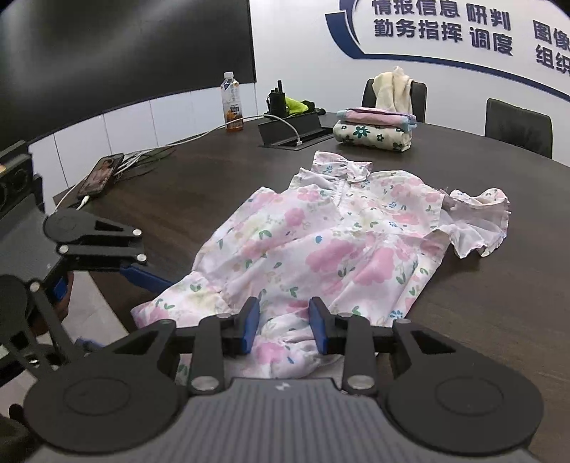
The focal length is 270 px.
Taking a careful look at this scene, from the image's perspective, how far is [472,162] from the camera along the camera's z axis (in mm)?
452

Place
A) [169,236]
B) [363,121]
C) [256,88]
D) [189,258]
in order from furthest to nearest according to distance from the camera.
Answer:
[256,88]
[363,121]
[169,236]
[189,258]

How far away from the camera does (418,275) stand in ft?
0.561

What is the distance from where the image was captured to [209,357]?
0.068 meters

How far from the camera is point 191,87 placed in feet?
6.256

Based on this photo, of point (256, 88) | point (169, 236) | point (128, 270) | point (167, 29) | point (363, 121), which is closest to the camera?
point (128, 270)

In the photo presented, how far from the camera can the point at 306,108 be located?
3.248ft

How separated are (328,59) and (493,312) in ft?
9.942

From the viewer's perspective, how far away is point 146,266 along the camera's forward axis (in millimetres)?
178

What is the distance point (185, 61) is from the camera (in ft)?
5.749

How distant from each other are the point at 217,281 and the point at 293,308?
46mm

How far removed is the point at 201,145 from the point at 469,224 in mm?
673

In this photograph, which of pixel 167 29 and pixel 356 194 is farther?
pixel 167 29

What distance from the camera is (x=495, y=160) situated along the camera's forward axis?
18.84 inches

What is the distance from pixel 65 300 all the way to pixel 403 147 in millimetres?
601

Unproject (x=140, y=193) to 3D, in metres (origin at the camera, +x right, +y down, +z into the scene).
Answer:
(-0.250, -0.085, 0.411)

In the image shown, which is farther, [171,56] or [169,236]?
[171,56]

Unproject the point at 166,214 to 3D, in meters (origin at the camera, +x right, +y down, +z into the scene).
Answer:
(-0.155, -0.037, 0.326)

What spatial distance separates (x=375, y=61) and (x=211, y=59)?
1.587 m

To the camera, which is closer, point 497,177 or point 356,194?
point 356,194

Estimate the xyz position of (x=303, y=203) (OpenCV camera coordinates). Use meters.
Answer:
(0.013, -0.026, 0.177)

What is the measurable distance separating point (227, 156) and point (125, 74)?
172.4cm

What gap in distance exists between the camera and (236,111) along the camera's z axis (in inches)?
31.98
